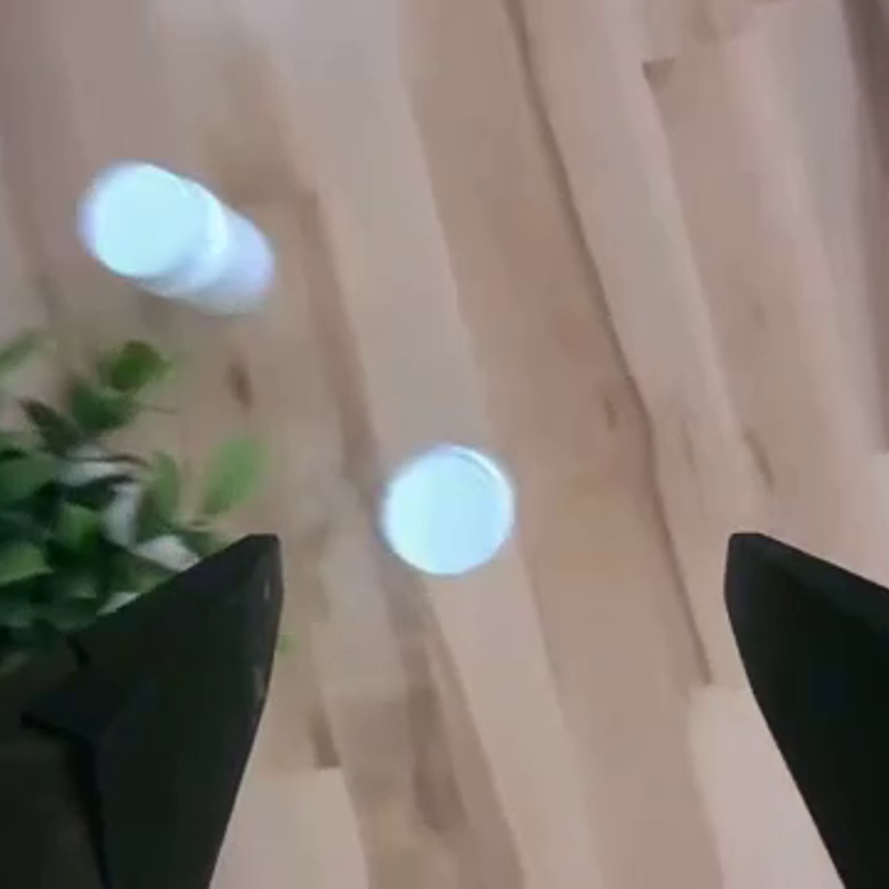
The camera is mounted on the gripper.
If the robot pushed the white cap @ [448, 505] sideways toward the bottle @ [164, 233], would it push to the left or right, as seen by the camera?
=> left
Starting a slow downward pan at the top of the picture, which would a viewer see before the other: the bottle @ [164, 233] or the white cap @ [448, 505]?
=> the bottle
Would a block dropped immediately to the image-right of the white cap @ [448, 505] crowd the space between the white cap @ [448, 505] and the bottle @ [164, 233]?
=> no
